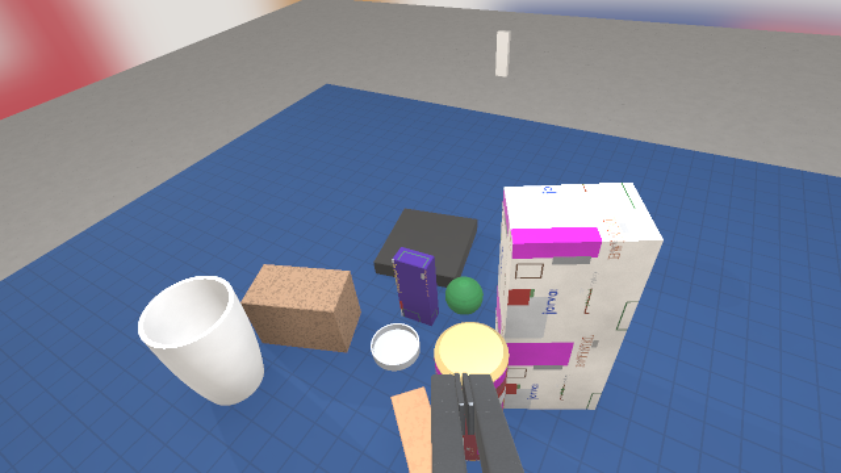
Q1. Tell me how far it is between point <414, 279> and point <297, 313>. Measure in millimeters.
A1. 122

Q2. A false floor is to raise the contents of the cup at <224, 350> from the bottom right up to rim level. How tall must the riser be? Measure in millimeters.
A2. 109

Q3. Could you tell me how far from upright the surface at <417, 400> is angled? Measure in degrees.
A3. 90

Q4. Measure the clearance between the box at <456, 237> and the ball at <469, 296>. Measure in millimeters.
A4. 7

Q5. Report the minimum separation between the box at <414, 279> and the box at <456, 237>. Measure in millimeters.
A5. 35

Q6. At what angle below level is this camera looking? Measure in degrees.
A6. 42

